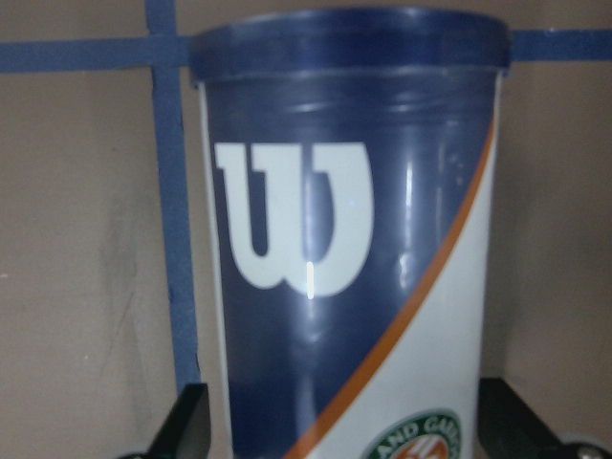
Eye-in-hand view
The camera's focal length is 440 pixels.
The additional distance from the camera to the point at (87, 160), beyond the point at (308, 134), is 76 mm.
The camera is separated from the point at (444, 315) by 95 mm.
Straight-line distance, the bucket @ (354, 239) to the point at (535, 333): 122 mm.
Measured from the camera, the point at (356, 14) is 77 mm away.
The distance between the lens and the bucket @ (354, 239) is 87 mm.
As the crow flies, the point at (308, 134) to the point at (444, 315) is 48 mm.
